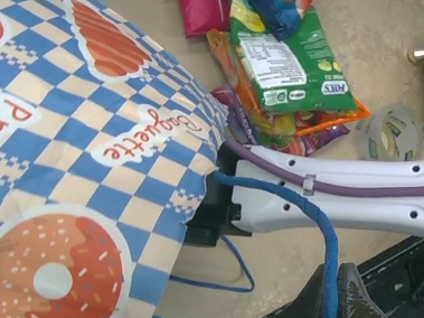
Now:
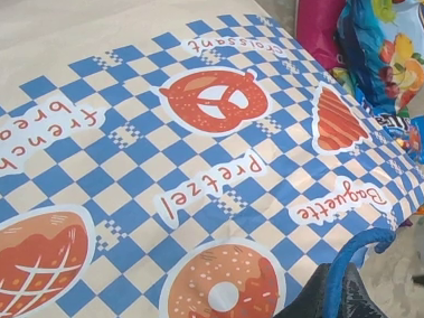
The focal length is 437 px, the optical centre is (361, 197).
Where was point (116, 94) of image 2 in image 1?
out of view
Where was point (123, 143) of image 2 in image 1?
out of view
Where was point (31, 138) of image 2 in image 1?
out of view
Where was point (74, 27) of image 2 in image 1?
out of view
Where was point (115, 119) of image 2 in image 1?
out of view
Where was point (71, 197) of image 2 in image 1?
out of view
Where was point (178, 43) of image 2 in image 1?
out of view
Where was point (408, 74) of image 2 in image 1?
out of view
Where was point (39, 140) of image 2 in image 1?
out of view
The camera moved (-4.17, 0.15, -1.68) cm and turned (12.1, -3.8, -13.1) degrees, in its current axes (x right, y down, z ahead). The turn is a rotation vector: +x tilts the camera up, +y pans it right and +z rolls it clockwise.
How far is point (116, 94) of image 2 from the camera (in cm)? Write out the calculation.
Same point in image 1: out of view, so can't triangulate
Depth ≈ 21.9 cm
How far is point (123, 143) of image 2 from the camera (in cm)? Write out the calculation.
Same point in image 1: out of view, so can't triangulate
Depth ≈ 20.5 cm
